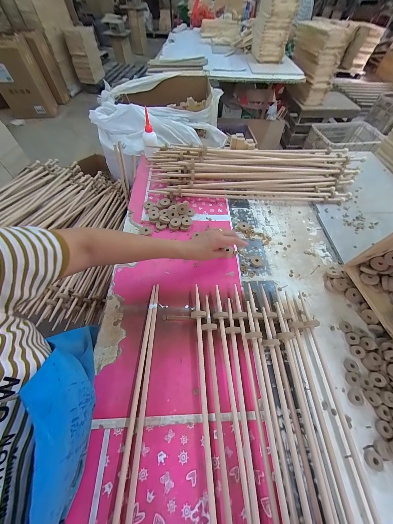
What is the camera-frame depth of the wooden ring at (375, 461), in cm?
32.7
